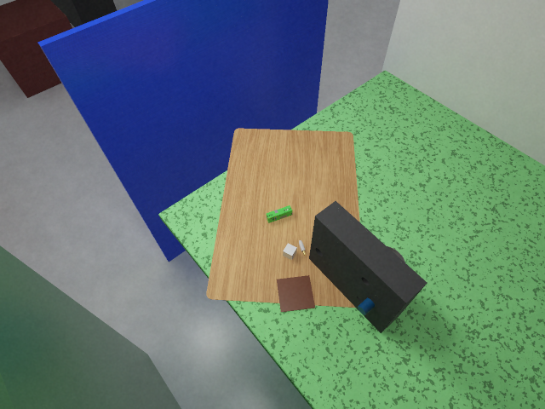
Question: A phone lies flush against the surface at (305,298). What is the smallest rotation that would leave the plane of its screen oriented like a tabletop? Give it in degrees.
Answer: 0°

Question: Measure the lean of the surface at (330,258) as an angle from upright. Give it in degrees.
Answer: 0°

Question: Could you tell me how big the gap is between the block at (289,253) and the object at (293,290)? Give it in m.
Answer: 0.042 m

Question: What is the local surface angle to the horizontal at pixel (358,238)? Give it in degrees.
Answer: 0°

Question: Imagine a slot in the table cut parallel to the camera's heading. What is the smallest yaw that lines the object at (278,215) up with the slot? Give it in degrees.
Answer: 70°

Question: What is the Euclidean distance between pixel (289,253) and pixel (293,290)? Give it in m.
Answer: 0.084 m

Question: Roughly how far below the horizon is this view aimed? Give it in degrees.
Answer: 56°

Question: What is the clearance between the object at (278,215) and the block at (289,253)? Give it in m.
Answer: 0.080 m

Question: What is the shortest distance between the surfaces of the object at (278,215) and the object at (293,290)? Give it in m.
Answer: 0.148 m

